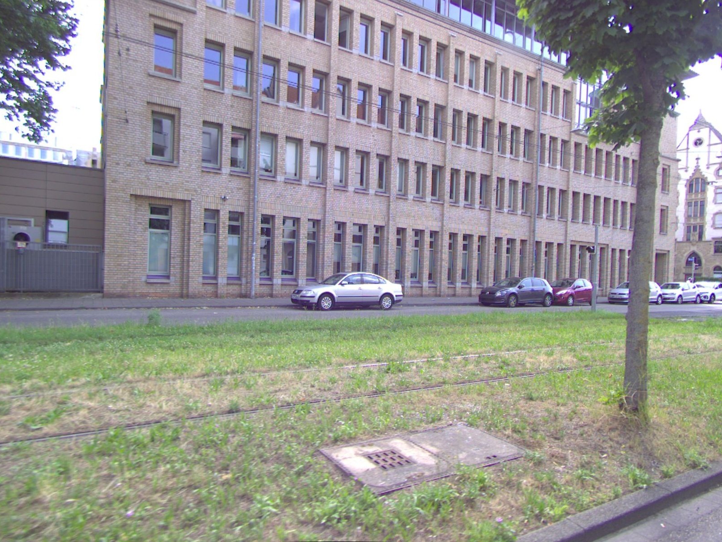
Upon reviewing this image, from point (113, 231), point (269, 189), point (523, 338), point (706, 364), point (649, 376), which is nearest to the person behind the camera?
point (649, 376)

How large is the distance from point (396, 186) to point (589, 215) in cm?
1728

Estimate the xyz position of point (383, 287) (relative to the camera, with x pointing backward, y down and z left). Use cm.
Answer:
(-1777, 62, -88)

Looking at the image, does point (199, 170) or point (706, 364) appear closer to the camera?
point (706, 364)

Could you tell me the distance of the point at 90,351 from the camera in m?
6.51

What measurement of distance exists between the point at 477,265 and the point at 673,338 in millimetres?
17029

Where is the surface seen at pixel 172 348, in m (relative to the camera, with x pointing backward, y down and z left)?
(-6.90, 1.17, 2.99)

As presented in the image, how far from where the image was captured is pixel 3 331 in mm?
7697

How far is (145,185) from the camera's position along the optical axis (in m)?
17.0

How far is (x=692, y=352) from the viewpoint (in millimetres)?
9118

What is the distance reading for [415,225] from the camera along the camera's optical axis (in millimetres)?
24415

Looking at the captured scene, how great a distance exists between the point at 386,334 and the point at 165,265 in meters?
12.1

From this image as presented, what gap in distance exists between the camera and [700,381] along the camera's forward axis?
6.36 m

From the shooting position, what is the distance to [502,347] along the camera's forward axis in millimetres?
8694

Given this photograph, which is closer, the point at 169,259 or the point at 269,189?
the point at 169,259

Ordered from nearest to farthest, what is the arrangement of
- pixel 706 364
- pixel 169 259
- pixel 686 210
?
pixel 706 364, pixel 169 259, pixel 686 210

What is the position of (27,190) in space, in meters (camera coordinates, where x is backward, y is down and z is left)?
(-17.51, -3.16, 13.59)

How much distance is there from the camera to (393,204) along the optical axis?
2364cm

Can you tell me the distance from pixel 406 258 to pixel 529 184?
36.0 ft

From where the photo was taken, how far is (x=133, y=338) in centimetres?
780

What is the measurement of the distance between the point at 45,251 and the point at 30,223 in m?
2.72

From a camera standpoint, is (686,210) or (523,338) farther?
(686,210)

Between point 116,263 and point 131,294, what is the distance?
1.31 meters
